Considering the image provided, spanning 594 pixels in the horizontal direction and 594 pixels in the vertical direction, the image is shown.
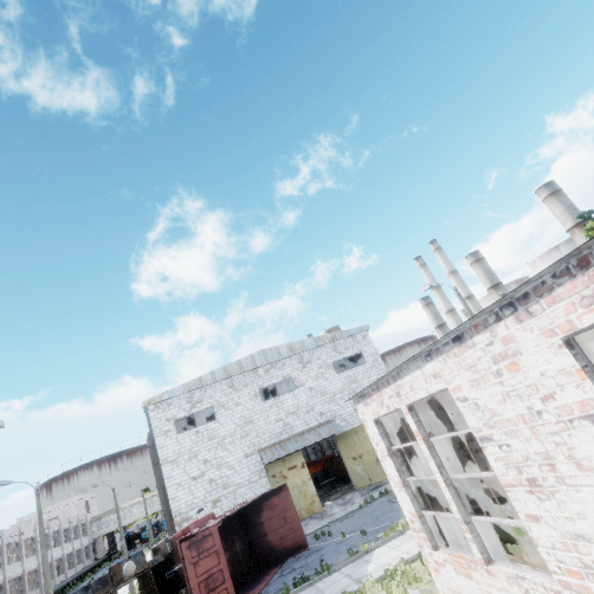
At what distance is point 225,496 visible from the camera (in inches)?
1010

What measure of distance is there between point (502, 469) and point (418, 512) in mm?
4021

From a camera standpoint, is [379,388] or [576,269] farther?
[379,388]

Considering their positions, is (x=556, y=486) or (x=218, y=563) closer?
(x=556, y=486)

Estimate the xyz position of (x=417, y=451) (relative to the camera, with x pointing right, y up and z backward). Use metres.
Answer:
(3.27, -4.26, -10.61)

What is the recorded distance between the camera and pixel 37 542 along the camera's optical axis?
4797cm

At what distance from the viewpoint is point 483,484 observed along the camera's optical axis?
10570mm

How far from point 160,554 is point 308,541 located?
7652 millimetres

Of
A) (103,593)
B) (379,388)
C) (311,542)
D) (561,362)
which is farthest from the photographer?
(311,542)

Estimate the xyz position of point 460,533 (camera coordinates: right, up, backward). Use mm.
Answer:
(4140, -6012, -9918)

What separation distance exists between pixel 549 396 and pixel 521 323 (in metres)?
1.02

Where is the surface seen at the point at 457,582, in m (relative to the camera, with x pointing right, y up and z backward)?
(3.51, -6.30, -8.62)

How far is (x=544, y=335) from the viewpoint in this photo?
4.97m

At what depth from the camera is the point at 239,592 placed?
16472 mm

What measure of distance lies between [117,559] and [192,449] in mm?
59498

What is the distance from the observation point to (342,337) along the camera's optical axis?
32.2m

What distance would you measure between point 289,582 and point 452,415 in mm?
10191

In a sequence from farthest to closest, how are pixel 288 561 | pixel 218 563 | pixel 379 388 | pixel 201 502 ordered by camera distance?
1. pixel 201 502
2. pixel 288 561
3. pixel 218 563
4. pixel 379 388

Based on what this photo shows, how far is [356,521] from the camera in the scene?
2062cm

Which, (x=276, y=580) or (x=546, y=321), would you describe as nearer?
(x=546, y=321)

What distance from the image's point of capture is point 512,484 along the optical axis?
6239 millimetres

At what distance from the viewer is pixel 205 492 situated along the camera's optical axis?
83.6 feet

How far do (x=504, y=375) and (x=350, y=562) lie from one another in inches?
494
